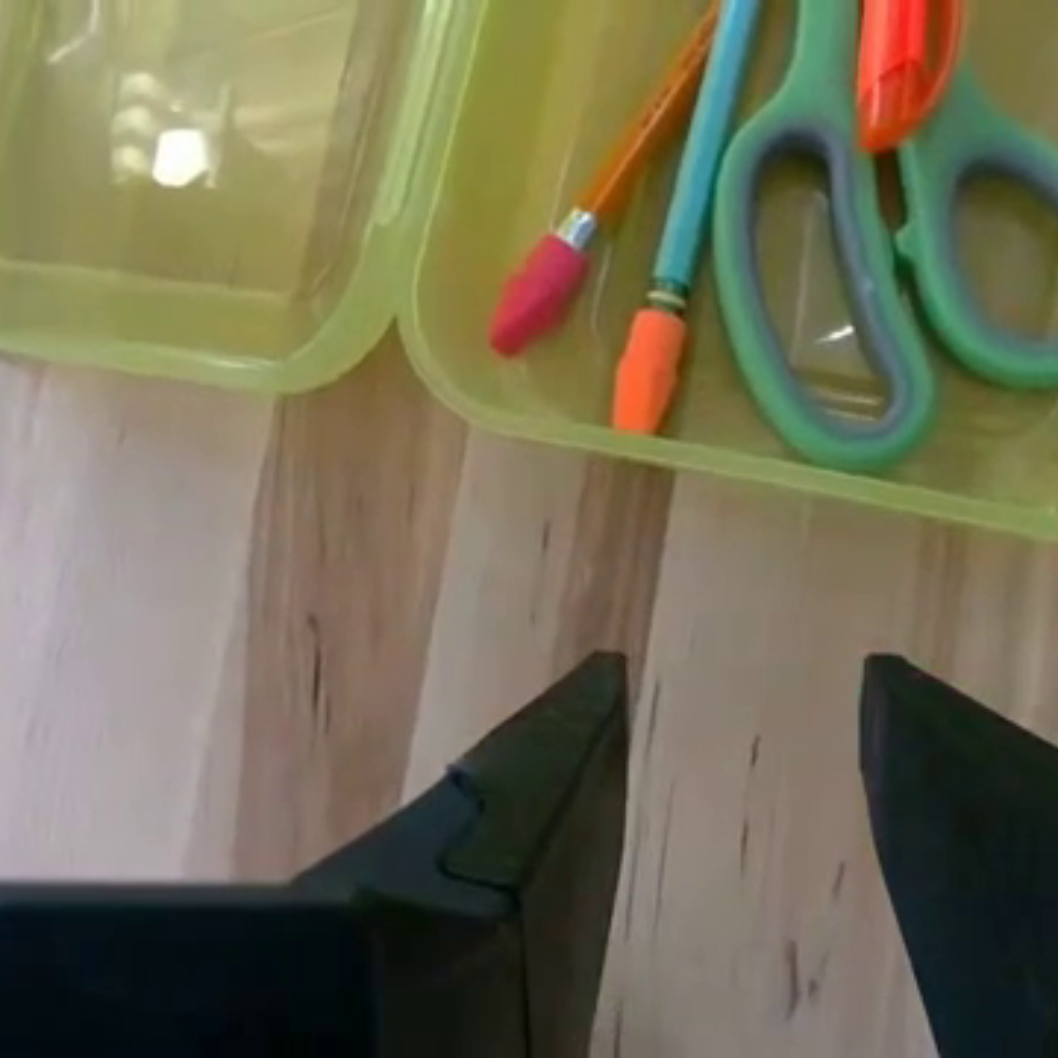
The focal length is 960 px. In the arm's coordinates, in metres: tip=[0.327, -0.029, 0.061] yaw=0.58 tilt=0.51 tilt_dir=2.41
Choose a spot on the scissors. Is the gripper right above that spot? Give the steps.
Scissors: pixel (930, 260)
Going straight down, the gripper lands at: (785, 692)
Error right in the image ~ 0.028 m
Error up in the image ~ 0.078 m
Image right, in the arm's axes = (cos(yaw), sin(yaw)) = (cos(0.58), sin(0.58)) = (0.836, 0.548)
Image up, in the arm's axes = (-sin(yaw), cos(yaw)) = (-0.548, 0.836)
Move = error right * image right + error up * image up = 0.028 * (0.836, 0.548) + 0.078 * (-0.548, 0.836) = (-0.019, 0.081) m
Goal = tip + move = (0.327, -0.029) + (-0.019, 0.081) = (0.308, 0.052) m
Length of the move = sqrt((-0.019)**2 + 0.081**2) = 0.083 m
Lined up (within 0.02 m)? 0.083 >= 0.02, so no
